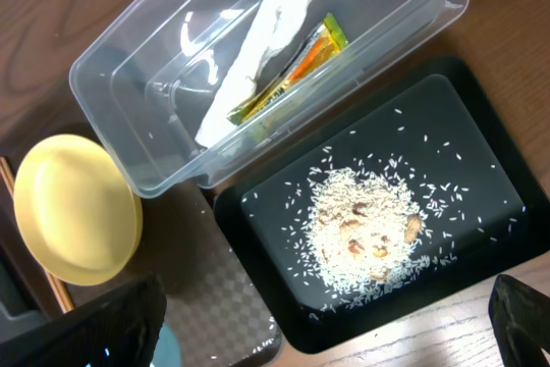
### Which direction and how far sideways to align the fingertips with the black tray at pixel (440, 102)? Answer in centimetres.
11 cm right

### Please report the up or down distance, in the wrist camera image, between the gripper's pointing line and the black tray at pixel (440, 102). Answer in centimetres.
1 cm up

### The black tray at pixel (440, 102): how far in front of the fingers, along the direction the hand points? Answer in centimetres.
24 cm

